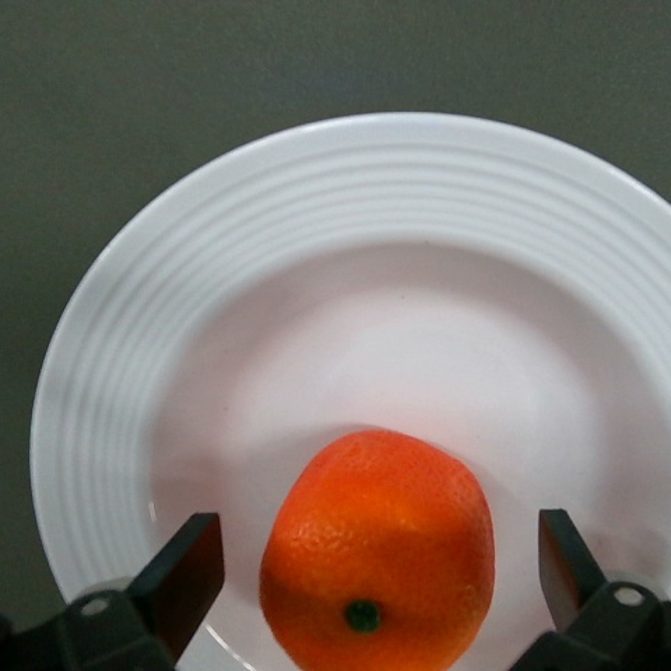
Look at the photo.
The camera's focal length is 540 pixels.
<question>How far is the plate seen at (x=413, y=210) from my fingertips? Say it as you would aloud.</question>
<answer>Four inches</answer>
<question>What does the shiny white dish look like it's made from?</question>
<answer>Glazed ceramic</answer>
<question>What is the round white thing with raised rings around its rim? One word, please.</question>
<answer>Plate</answer>
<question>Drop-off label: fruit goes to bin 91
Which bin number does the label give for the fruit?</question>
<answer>Bin 91</answer>
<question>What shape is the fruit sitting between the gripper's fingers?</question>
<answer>Roughly round, slightly lumpy</answer>
